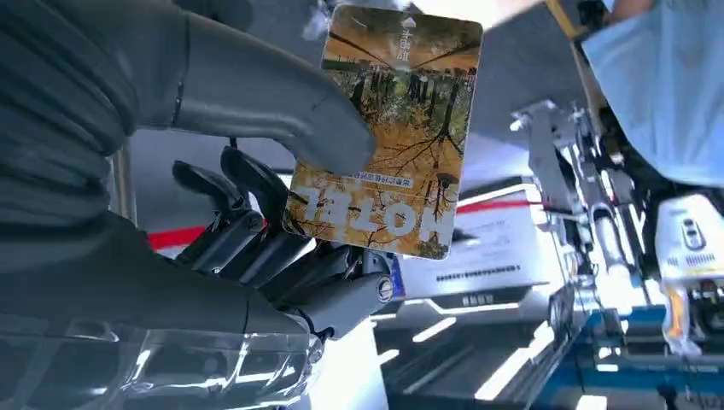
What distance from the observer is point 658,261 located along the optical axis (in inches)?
54.31

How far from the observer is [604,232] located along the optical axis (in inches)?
61.09
